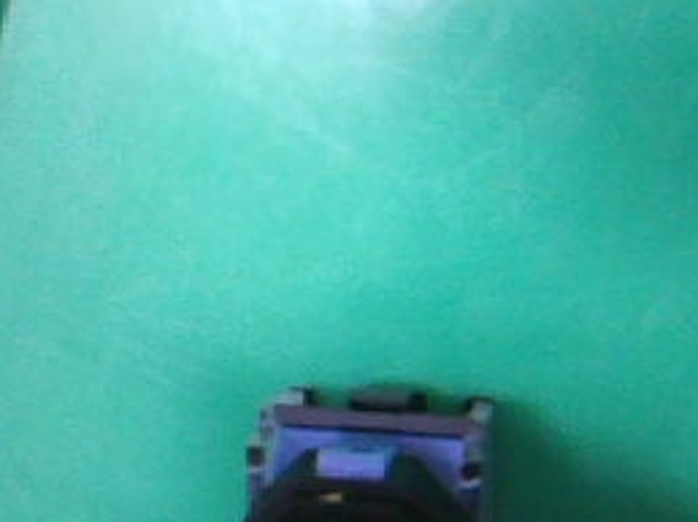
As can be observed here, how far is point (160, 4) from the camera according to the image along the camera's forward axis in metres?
0.180

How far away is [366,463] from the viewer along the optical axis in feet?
0.530

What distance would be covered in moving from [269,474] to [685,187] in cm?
6.6

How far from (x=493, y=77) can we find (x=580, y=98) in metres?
0.012

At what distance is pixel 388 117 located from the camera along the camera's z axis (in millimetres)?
179

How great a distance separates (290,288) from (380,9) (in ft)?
0.132

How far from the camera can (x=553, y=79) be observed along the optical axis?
0.175 m

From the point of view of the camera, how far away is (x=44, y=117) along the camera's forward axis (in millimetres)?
186

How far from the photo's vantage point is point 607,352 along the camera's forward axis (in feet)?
0.594

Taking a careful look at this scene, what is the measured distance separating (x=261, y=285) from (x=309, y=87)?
1.12 inches

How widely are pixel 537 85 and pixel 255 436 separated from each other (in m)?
0.060

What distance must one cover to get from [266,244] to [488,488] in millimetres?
45

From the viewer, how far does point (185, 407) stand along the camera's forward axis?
0.627 ft

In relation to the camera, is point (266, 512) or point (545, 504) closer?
point (266, 512)

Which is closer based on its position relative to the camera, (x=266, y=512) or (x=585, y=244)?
(x=266, y=512)

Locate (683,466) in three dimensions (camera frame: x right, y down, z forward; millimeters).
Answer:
(45, 28, 183)

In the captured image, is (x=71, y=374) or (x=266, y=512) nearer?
(x=266, y=512)

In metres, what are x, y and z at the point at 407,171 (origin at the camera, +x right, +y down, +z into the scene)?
(0.008, -0.012, 0.180)

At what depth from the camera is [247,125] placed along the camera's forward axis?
182 millimetres

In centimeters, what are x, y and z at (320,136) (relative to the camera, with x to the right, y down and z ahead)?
(-0.4, -1.7, 18.1)

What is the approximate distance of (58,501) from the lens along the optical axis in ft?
0.647
